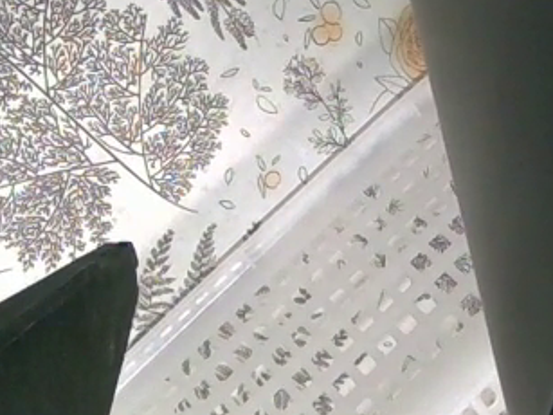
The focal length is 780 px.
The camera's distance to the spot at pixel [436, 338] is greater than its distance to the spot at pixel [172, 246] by 77 mm.
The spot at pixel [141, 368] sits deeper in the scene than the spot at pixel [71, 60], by 55 mm.
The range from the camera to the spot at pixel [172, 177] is 305 mm.
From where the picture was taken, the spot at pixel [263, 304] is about 344 mm away.
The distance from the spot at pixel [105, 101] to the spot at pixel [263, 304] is 114 mm.
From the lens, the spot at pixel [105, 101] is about 285 mm away.
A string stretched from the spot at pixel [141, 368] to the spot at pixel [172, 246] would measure 55 mm.
